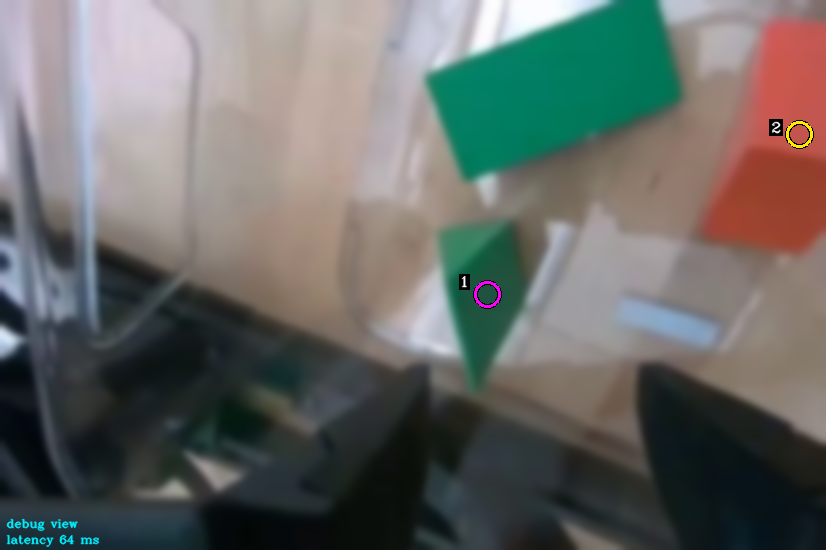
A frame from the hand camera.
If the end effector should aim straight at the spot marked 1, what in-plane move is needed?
Left by 0.8 cm / up by 0.4 cm.
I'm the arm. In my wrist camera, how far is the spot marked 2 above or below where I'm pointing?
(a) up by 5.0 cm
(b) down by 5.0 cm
a
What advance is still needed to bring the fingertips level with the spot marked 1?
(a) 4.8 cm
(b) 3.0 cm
a
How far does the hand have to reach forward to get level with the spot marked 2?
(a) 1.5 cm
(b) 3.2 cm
b
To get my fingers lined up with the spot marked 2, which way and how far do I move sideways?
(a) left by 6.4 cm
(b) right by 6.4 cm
b
